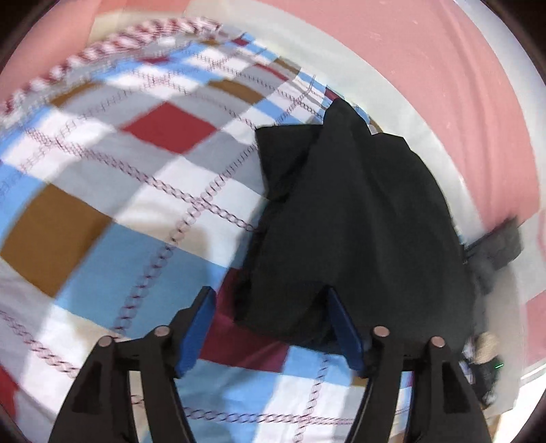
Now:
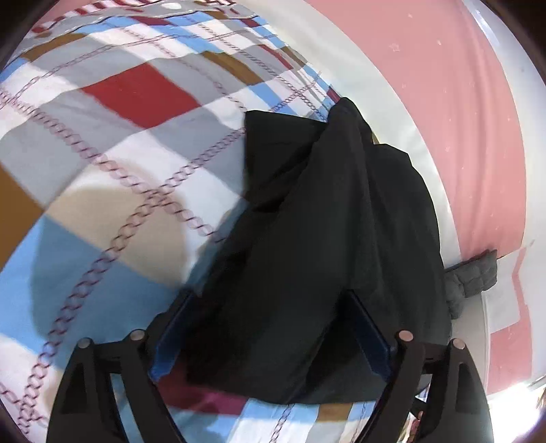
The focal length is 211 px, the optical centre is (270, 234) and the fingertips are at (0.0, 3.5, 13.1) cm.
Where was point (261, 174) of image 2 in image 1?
[275, 178]
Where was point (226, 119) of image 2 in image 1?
[240, 137]
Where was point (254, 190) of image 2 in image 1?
[271, 191]
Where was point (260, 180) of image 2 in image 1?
[274, 182]
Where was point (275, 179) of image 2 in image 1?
[282, 181]
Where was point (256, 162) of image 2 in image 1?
[271, 169]
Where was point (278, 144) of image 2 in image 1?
[286, 152]
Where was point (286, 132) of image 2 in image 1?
[289, 140]
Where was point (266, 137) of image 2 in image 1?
[276, 147]
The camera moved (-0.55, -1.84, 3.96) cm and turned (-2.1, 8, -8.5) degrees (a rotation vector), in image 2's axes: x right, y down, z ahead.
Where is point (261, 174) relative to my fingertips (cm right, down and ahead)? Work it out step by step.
In image 1: (275, 178)
Lens distortion: small
Corrected for the turn = (275, 178) rotated by (2.1, -8, 8.5) degrees = (254, 169)
Parallax in x = 254 - 261 = -7 px, too small to triangulate
Estimated depth ≈ 15.8 cm
Right of the camera ≈ -0.6 cm
Down from the camera ≈ -4.7 cm
Offset = (right, down, depth) - fingertips = (-0.6, -4.7, 15.8) - (0.0, 3.5, 13.1) = (-0.6, -8.2, 2.7) cm
Between the fingers? no
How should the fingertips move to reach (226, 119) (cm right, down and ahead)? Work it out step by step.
In image 1: (240, 137)
Lens distortion: too large to triangulate
Estimated depth ≈ 17.0 cm
Right of the camera ≈ -4.0 cm
Down from the camera ≈ -10.6 cm
Offset = (right, down, depth) - fingertips = (-4.0, -10.6, 17.0) - (0.0, 3.5, 13.1) = (-4.0, -14.1, 3.9) cm
Between the fingers? no
